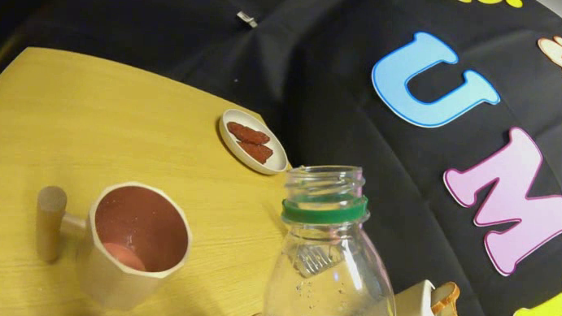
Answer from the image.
Seen from the camera, of point (210,231) and point (363,45) the further one is point (363,45).
Looking at point (118,282) and point (461,75), what sits nearer the lens is point (118,282).
The camera sees point (306,194) at a depth of 3.5 in.
